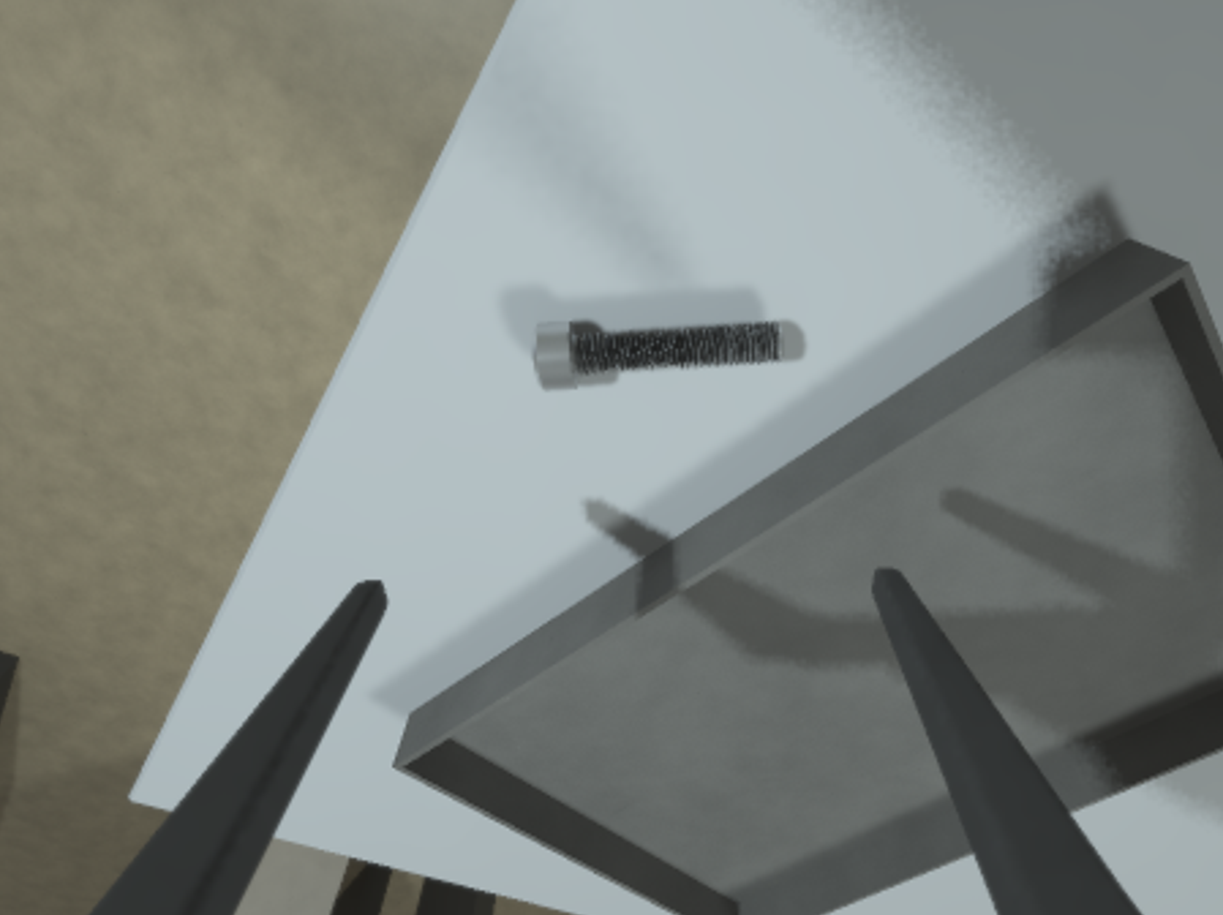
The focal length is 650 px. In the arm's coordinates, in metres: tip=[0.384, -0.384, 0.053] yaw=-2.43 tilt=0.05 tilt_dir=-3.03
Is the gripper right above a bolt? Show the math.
Bolt: at (616, 352)
Going straight down, the gripper lands at: (630, 425)
Gap right in the picture ≈ -0.002 m
Gap up in the picture ≈ 0.030 m
Picture right, in the arm's axes = (cos(yaw), sin(yaw)) = (cos(-2.43), sin(-2.43)) = (-0.757, -0.653)
Picture up, in the arm's axes = (-sin(yaw), cos(yaw)) = (0.653, -0.757)
Move = gap right · picture right + gap up · picture up = -0.002 · (-0.757, -0.653) + 0.030 · (0.653, -0.757) = (0.021, -0.021) m
Target = tip + move = (0.384, -0.384) + (0.021, -0.021) = (0.405, -0.405) m
Distance to move = √(0.021² + (-0.021)²) = 0.030 m
Lined up (within 0.02 m)? 0.030 ≥ 0.02, so no
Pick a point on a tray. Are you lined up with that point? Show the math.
Tray: at (1022, 546)
Going straight down, the gripper lands at: (630, 425)
Gap right in the picture ≈ 0.134 m
Gap up in the picture ≈ -0.054 m
Picture right, in the arm's axes = (cos(yaw), sin(yaw)) = (cos(-2.43), sin(-2.43)) = (-0.757, -0.653)
Picture up, in the arm's axes = (-sin(yaw), cos(yaw)) = (0.653, -0.757)
Move = gap right · picture right + gap up · picture up = 0.134 · (-0.757, -0.653) + (-0.054) · (0.653, -0.757) = (-0.137, -0.047) m
Target = tip + move = (0.384, -0.384) + (-0.137, -0.047) = (0.247, -0.431) m
Distance to move = √((-0.137)² + (-0.047)²) = 0.145 m
Lined up (within 0.02 m)? 0.145 ≥ 0.02, so no
